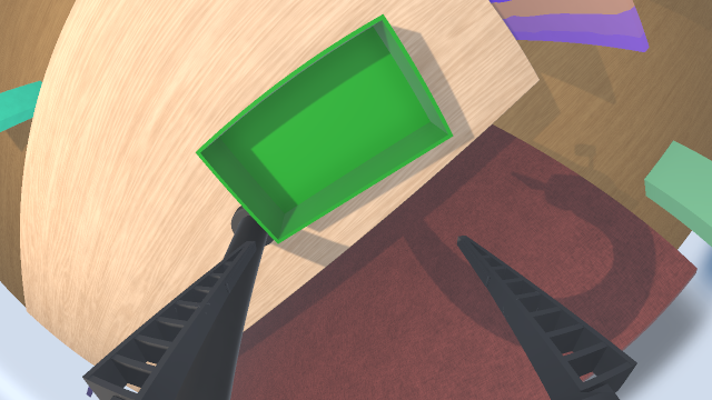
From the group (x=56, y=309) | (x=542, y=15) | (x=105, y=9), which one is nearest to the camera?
(x=105, y=9)

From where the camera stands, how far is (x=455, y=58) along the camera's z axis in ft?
1.394

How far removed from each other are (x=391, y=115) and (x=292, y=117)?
0.160 m

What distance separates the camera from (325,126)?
46.2cm

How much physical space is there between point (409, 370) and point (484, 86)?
0.638 m

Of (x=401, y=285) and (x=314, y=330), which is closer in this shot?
(x=401, y=285)

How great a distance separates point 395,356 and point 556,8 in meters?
0.886

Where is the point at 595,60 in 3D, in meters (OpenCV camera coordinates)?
(1.458, -0.849, 1.223)

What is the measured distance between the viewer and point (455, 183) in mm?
971

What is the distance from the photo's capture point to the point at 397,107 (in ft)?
1.497

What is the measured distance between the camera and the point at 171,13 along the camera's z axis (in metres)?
0.345

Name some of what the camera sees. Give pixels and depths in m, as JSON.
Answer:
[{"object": "bin", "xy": [327, 131], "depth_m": 0.467}]

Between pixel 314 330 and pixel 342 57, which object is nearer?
pixel 342 57

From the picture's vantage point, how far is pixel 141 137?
435mm

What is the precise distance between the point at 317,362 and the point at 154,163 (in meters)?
0.779

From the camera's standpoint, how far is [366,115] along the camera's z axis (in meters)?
0.459

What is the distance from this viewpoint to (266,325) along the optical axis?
1.319 m

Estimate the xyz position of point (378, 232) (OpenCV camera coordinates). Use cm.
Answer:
(8.9, 12.8, 113.8)
